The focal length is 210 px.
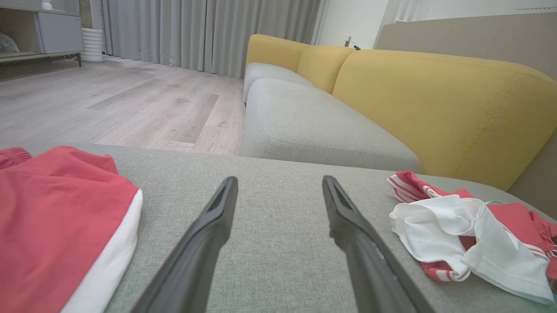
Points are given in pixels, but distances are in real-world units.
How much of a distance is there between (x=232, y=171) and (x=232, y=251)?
145 mm

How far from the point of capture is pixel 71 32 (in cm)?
186.6

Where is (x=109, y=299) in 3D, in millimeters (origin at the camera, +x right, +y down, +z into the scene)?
(-113, 90, 136)

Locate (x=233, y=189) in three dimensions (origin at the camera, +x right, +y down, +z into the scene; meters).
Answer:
(-0.020, 0.011, 0.094)

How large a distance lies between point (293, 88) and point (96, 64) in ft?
8.399

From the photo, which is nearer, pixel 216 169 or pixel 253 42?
pixel 216 169

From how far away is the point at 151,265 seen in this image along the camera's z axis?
0.533 ft

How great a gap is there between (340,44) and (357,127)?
1.904 meters

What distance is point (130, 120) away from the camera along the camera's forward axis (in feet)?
4.106

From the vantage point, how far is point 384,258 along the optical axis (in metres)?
0.061

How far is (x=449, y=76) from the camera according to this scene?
0.692 metres

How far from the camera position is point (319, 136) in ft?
2.044

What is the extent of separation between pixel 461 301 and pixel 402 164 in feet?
1.768

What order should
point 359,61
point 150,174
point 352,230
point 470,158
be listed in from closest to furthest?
point 352,230
point 150,174
point 470,158
point 359,61

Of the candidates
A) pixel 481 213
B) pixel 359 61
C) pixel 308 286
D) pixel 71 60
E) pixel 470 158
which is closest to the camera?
pixel 308 286

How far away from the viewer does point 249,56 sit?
2.700 m

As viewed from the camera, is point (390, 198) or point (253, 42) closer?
point (390, 198)

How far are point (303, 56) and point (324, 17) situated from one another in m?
0.828

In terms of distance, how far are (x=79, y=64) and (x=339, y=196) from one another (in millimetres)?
3085

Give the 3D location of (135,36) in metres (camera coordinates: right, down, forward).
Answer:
(-2.008, -1.831, 2.898)

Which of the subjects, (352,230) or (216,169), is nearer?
(352,230)

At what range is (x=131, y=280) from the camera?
0.150m

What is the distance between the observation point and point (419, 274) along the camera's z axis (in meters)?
0.203
